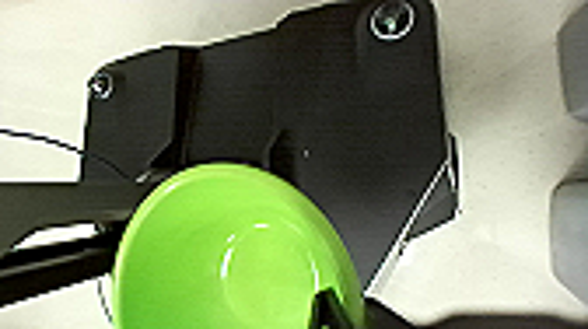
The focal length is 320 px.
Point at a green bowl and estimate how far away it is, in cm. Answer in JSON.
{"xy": [232, 250], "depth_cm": 17.5}
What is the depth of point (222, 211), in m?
0.164
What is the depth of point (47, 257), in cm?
25.0
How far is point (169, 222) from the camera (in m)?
0.158
